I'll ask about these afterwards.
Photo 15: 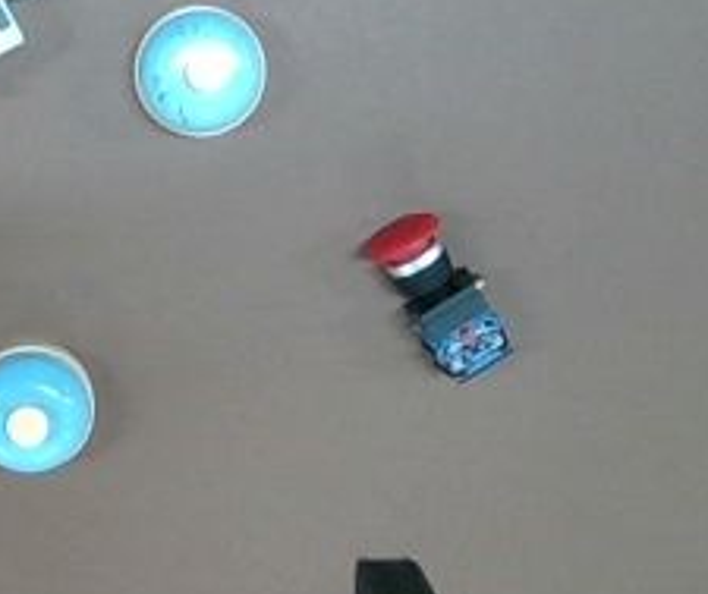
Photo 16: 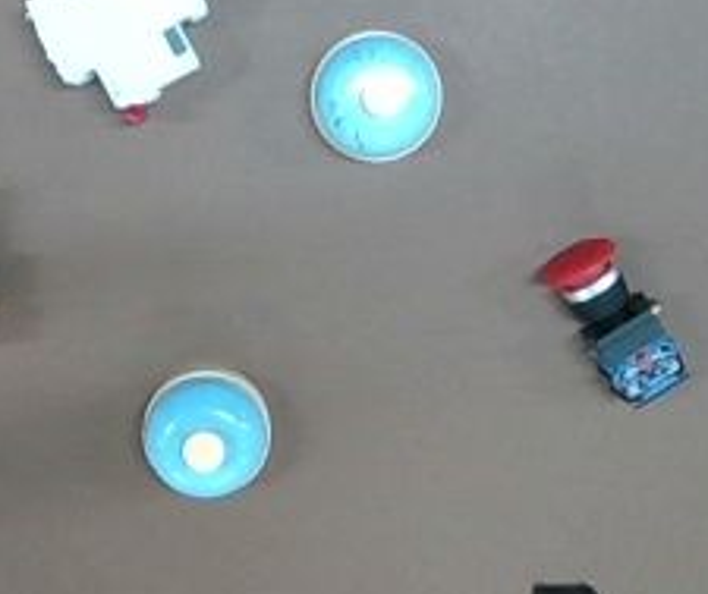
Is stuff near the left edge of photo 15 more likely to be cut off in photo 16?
no
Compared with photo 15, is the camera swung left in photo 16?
yes
